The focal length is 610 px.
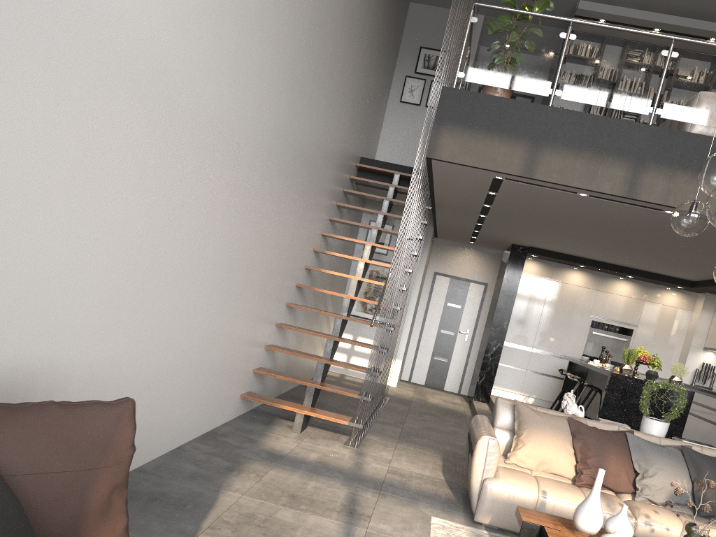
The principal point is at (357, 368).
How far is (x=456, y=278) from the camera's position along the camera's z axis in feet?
36.1

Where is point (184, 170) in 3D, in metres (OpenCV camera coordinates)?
(-1.00, -1.14, 3.55)

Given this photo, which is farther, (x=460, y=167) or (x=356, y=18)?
(x=356, y=18)

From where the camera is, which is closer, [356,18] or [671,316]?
[356,18]

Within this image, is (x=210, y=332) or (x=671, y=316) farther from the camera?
(x=671, y=316)

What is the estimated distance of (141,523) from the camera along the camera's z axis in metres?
3.12

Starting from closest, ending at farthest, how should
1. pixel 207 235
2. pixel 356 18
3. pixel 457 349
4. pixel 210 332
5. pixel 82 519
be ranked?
pixel 82 519, pixel 207 235, pixel 210 332, pixel 356 18, pixel 457 349

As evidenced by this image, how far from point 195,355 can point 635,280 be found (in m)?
7.71

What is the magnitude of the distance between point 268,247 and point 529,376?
590cm

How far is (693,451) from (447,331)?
673 cm

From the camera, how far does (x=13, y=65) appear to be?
2119mm

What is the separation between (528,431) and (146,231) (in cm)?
305

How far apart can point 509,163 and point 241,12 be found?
249cm

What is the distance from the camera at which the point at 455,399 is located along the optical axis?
406 inches

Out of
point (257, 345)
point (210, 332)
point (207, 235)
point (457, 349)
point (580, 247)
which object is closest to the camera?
point (207, 235)

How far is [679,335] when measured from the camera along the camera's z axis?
959 centimetres

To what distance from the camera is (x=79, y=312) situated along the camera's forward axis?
9.37ft

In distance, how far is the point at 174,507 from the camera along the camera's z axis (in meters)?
3.40

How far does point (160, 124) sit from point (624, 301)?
8.33 metres

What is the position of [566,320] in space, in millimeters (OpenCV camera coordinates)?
(3342, -761, 9801)

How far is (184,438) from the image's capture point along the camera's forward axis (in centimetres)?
457

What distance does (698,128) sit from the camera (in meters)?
5.07

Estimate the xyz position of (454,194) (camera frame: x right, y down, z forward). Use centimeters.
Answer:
(105, -188, 662)
